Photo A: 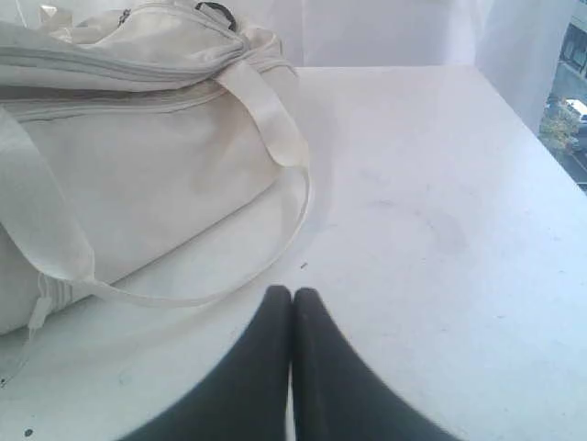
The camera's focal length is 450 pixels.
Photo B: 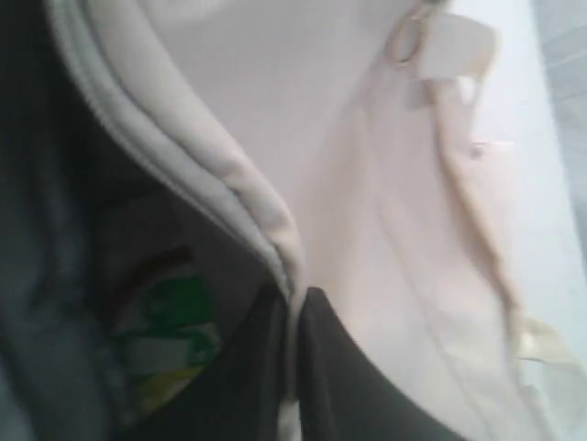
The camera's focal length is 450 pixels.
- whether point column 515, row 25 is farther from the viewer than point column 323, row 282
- yes
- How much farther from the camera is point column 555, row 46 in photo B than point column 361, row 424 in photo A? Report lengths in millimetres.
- 536 millimeters
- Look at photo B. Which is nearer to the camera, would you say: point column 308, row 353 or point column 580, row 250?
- point column 308, row 353
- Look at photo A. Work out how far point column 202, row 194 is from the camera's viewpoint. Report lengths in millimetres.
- about 376 millimeters
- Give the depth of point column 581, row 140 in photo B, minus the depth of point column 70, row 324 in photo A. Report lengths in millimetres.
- 275 millimeters
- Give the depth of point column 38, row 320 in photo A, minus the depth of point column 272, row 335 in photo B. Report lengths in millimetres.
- 205 millimeters
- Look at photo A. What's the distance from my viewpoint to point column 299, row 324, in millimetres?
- about 95 millimeters
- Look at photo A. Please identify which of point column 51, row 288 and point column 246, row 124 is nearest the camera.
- point column 51, row 288
